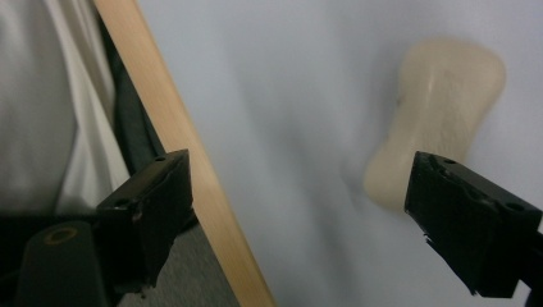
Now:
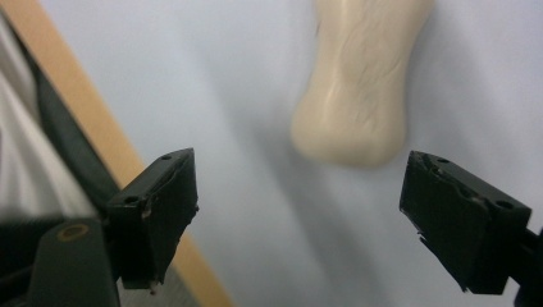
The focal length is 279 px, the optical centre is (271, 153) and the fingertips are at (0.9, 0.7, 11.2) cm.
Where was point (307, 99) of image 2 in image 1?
[383, 156]
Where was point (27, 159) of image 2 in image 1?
[96, 156]
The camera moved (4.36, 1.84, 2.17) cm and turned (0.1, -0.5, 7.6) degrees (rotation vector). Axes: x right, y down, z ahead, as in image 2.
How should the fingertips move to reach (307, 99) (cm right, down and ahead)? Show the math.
Same point in image 1: (383, 156)
Lens distortion: small
Without the rotation = (383, 156) rotated by (-0.1, 0.5, -7.6) degrees = (385, 141)
Parallax in x = 385 − 307 = 78 px
Pixels from centre = 385 − 271 = 114 px
Depth = (focal length × move right − pixels from centre × move ahead) ÷ parallax = (279 × 4.36 − 114 × 2.17) ÷ 78 = (1216.44 − 247.38) ÷ 78 = 969.06 ÷ 78 = 12.4 cm
Right of the camera = (x − centre x) × depth ÷ focal length = (307 − 271) × 12.4 ÷ 279 = 1.6 cm
Down from the camera = (y − centre y) × depth ÷ focal length = (99 − 153) × 12.4 ÷ 279 = -2.4 cm
From the fingertips = (right, down, depth) − fingertips = (1.6, -2.4, 12.4) − (0.9, 0.7, 11.2) = (0.7, -3.1, 1.2) cm
Between the fingers? no
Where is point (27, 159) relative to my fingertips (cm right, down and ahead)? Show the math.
Same point in image 1: (96, 156)
Lens distortion: small
Without the rotation = (96, 156) rotated by (-0.1, 0.5, -7.6) degrees = (101, 179)
Parallax in x = 101 − 27 = 74 px
Pixels from centre = 101 − 271 = -170 px
Depth = (focal length × move right − pixels from centre × move ahead) ÷ parallax = (279 × 4.36 − (-170) × 2.17) ÷ 74 = (1216.44 − (-368.9)) ÷ 74 = 1585.34 ÷ 74 = 21.4 cm
Right of the camera ≈ -18.9 cm
Down from the camera ≈ 0.5 cm
From the fingertips = (right, down, depth) − fingertips = (-18.9, 0.5, 21.4) − (0.9, 0.7, 11.2) = (-19.8, -0.2, 10.2) cm
Between the fingers? no
